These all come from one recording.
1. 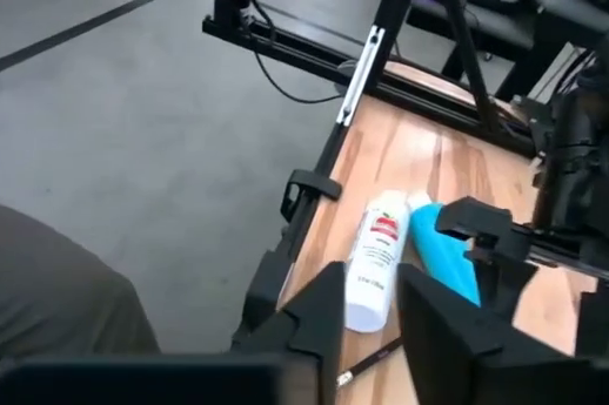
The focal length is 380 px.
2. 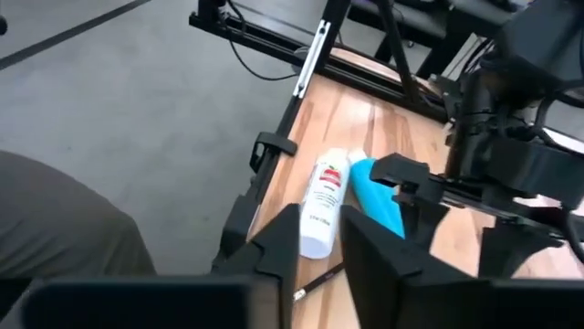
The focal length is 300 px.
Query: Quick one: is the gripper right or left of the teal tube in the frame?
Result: Left.
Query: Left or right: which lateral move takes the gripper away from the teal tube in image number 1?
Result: Left.
